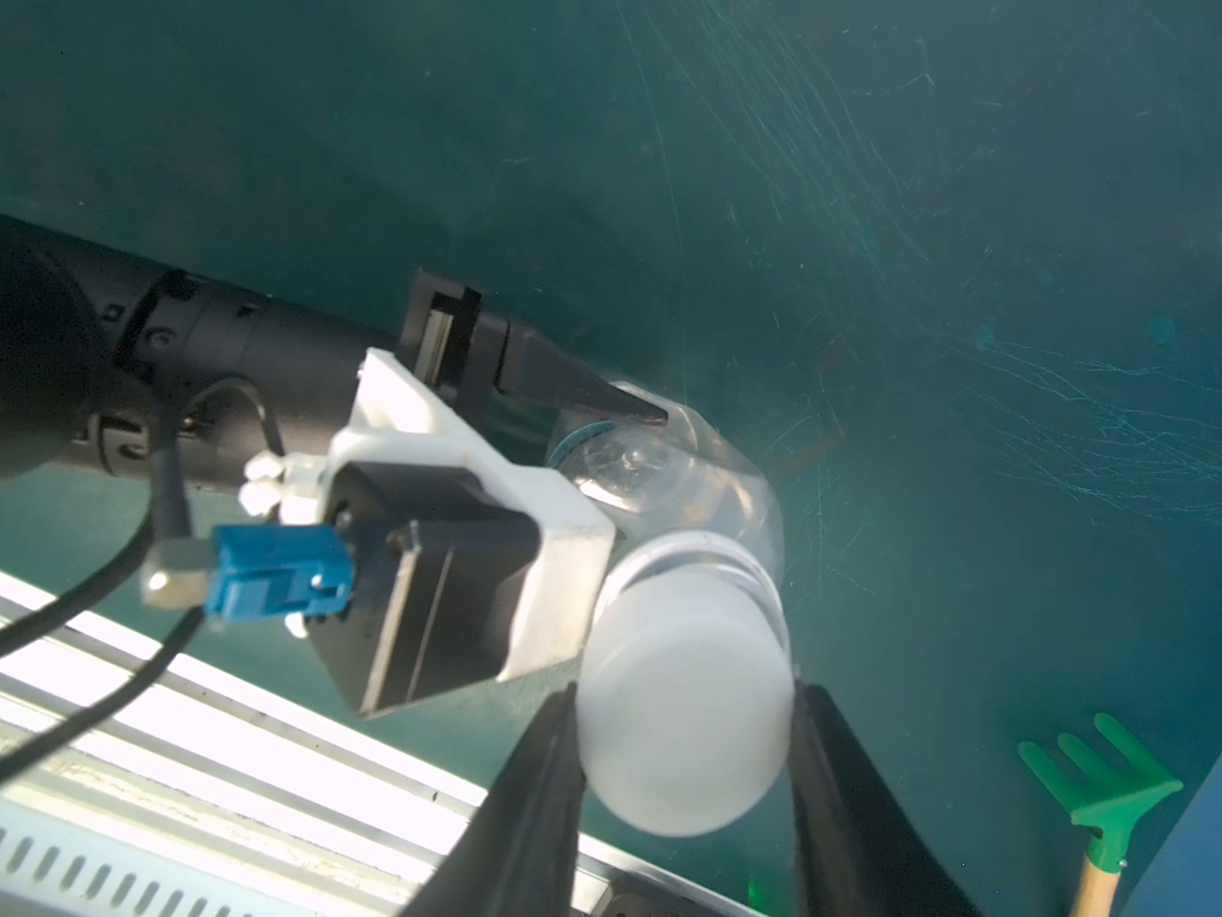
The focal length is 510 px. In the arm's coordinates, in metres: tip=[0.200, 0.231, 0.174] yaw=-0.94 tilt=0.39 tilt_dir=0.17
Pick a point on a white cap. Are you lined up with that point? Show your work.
White cap: pixel (688, 745)
Where the gripper would land: (669, 723)
Offset right in the picture: about 0.002 m
Offset up in the picture: about 0.001 m
Picture right, in the arm's axes = (cos(yaw), sin(yaw)) = (cos(-0.94), sin(-0.94)) = (0.590, -0.808)
Picture up, in the arm's axes = (-sin(yaw), cos(yaw)) = (0.808, 0.590)
Move = offset right * picture right + offset up * picture up = 0.002 * (0.590, -0.808) + 0.001 * (0.808, 0.590) = (0.002, -0.001) m
Goal = tip + move = (0.200, 0.231) + (0.002, -0.001) = (0.202, 0.230) m
Length of the move = sqrt(0.002^2 + (-0.001)^2) = 0.002 m
Lined up (within 0.02 m)? 0.002 < 0.02, so yes
